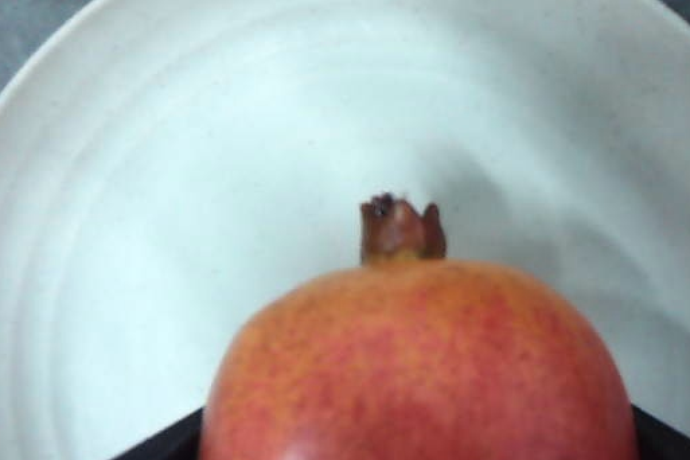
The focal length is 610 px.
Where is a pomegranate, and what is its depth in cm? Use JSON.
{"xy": [418, 427], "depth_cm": 8.0}
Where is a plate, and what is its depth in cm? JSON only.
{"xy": [178, 158], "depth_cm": 15.8}
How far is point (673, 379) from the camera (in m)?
0.14
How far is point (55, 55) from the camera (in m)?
0.14
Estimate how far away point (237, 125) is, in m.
0.16
